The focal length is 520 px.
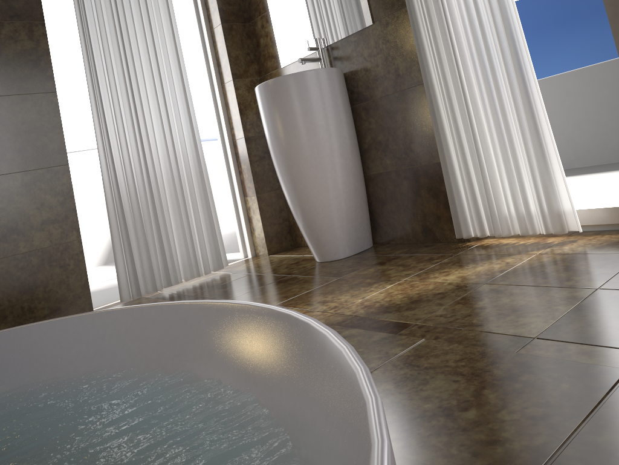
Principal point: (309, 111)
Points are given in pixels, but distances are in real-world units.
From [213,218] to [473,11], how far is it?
1.74m

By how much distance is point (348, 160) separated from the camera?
2.49 meters

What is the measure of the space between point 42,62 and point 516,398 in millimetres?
2501

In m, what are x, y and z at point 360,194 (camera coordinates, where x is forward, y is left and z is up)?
(2.54, -0.25, -0.40)

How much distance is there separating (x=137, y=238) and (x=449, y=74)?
5.50ft

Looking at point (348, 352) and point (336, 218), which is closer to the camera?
point (348, 352)

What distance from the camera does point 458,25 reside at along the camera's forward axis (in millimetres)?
2150

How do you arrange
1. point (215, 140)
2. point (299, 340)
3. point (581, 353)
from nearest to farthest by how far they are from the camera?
point (299, 340)
point (581, 353)
point (215, 140)

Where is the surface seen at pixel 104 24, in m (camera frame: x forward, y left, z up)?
(2.70, 1.06, 0.45)

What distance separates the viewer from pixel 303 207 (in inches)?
97.0

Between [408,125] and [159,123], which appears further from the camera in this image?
[159,123]

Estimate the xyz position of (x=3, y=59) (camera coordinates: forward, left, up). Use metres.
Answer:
(2.42, 1.42, 0.25)

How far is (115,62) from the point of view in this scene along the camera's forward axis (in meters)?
2.72

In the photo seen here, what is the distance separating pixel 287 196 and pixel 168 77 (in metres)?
0.96

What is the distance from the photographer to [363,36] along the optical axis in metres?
2.60

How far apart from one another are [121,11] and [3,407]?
6.69ft

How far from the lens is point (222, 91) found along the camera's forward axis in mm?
3280

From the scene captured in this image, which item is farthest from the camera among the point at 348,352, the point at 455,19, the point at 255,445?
the point at 455,19

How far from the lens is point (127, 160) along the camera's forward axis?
8.58ft

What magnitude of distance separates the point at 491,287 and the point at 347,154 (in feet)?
3.48

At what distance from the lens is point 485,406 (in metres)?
0.65

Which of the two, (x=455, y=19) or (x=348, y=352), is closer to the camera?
(x=348, y=352)

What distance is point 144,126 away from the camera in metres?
2.72
